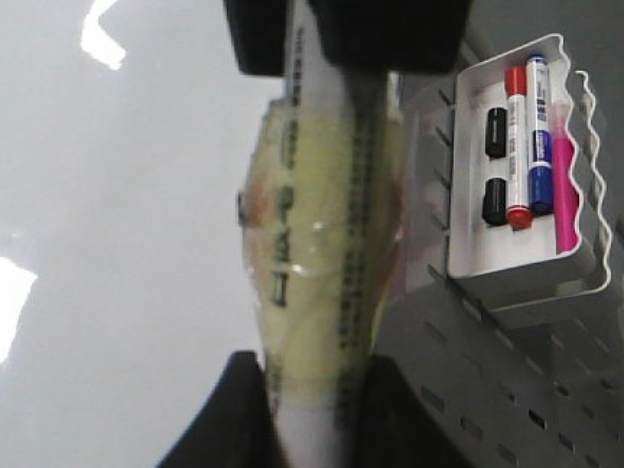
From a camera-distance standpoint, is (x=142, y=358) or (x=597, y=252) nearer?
(x=142, y=358)

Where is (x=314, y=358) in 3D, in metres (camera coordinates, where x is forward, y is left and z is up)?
(0.105, 0.000, -0.018)

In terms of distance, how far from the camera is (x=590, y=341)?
623 millimetres

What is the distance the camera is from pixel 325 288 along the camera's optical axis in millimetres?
104

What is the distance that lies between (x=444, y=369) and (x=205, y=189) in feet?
0.62

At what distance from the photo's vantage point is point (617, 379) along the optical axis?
646 mm

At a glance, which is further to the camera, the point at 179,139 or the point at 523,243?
the point at 523,243

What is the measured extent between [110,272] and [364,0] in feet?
0.72

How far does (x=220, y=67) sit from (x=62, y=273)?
0.14 metres

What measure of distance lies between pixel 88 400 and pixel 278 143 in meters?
0.19

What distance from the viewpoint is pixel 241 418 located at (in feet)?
0.30

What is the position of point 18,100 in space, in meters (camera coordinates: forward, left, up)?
(0.335, 0.138, 0.063)

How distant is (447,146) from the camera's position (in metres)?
0.53

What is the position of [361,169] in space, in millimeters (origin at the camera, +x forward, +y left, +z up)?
(102, -7, 9)

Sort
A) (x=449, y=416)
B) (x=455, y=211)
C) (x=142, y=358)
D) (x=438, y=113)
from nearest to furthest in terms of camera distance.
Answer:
(x=142, y=358)
(x=449, y=416)
(x=455, y=211)
(x=438, y=113)

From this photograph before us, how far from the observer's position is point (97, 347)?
27.0 cm

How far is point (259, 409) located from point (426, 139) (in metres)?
0.42

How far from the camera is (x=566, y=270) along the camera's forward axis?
42.5 cm

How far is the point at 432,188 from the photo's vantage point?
48.2cm

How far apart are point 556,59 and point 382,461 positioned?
19.85 inches

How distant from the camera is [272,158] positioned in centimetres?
10.6

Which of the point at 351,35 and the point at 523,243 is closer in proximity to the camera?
the point at 351,35

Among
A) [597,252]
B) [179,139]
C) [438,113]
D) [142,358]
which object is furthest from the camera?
[438,113]
